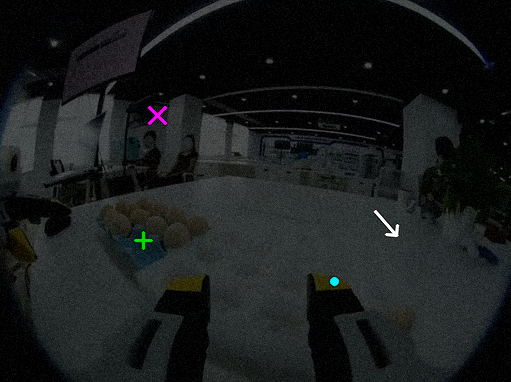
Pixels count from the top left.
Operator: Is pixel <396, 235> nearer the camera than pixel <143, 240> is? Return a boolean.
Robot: false
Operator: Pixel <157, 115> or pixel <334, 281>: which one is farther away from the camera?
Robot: pixel <157, 115>
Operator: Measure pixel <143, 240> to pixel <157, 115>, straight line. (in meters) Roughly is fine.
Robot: 5.6 m
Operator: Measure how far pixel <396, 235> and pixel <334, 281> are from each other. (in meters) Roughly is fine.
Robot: 0.4 m
